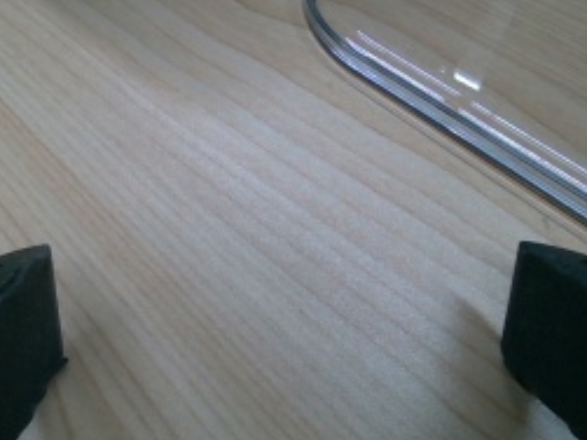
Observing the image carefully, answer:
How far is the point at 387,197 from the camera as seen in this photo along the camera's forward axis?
0.386 feet

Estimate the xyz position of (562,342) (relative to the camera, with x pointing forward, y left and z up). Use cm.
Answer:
(7.8, -3.9, -1.8)

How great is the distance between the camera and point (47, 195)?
109mm

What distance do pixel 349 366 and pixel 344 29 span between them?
0.302 feet

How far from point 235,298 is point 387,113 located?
0.200 feet

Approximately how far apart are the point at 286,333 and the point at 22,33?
0.108 m

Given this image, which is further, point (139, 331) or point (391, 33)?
point (391, 33)

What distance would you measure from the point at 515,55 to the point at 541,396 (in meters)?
0.096

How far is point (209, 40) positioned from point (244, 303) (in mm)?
75

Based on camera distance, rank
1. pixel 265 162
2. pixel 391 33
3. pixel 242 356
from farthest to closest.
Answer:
pixel 391 33, pixel 265 162, pixel 242 356

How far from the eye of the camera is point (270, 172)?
4.65 inches

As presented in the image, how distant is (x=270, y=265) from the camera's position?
0.107 m

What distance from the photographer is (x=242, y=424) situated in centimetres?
9.1

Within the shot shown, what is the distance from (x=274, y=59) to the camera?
0.445 feet

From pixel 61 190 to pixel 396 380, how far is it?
82mm

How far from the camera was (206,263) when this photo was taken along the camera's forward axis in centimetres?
10.6

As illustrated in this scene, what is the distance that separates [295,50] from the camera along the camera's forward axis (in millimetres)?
138

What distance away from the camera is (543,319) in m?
0.081

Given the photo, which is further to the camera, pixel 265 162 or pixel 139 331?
pixel 265 162

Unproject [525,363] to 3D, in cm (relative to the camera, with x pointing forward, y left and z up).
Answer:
(9.1, -3.9, -2.5)

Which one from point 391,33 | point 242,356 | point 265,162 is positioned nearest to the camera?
point 242,356

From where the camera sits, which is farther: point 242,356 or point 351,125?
point 351,125

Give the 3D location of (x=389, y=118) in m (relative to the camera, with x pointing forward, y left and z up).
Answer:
(0.129, -0.023, 0.025)
